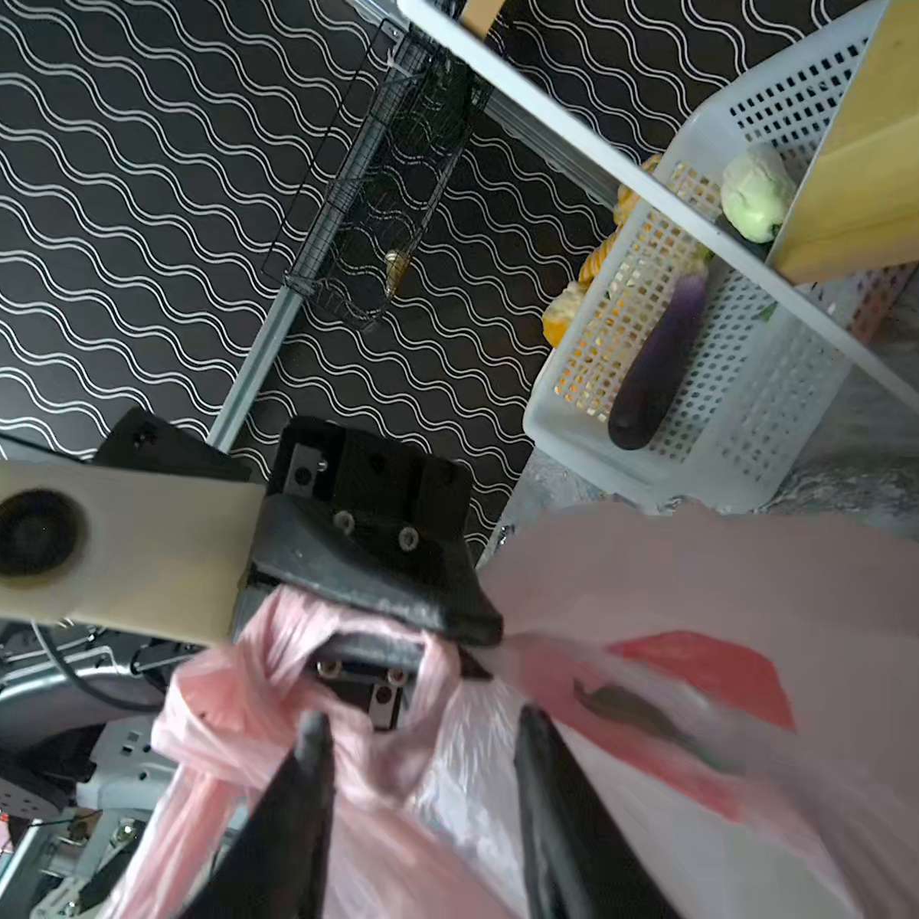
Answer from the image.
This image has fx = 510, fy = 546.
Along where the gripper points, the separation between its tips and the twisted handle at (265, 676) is 25mm.
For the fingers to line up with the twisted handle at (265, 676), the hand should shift 37mm left.
